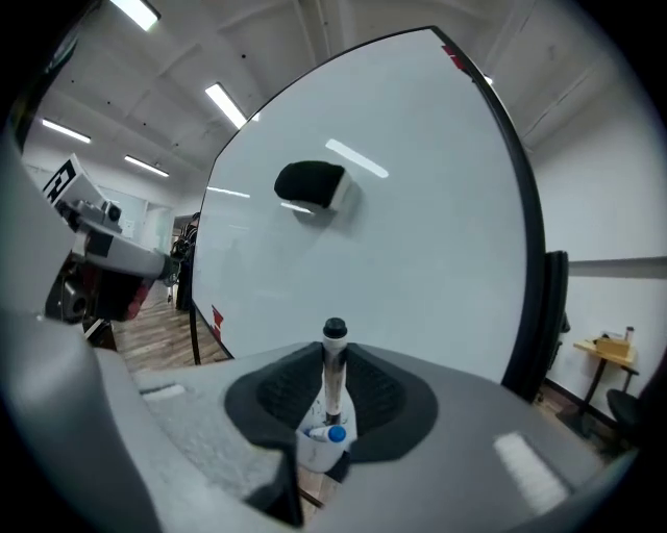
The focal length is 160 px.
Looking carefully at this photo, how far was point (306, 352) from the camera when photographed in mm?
93

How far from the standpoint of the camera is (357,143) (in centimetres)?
18.6

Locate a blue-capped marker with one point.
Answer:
(330, 433)

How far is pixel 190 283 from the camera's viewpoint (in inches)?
30.10

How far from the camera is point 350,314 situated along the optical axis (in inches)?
6.87

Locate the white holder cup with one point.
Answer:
(311, 454)

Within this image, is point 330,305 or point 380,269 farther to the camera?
point 330,305

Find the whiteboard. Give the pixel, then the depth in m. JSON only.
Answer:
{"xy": [418, 229], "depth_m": 0.141}

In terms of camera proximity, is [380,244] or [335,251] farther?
[335,251]

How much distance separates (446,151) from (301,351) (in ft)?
0.750

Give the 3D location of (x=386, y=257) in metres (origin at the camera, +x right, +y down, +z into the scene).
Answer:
(0.054, -0.008, 0.157)

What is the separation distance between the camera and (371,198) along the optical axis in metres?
0.170

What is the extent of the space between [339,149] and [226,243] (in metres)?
0.402

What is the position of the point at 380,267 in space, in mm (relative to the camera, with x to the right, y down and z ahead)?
(49, 2, 159)

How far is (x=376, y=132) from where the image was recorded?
17.0 cm

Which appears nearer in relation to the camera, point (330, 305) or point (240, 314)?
point (330, 305)

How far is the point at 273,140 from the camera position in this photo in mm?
324

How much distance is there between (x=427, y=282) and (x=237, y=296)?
39.3 centimetres

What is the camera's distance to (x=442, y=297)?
0.124 meters

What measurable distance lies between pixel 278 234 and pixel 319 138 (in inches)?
7.22
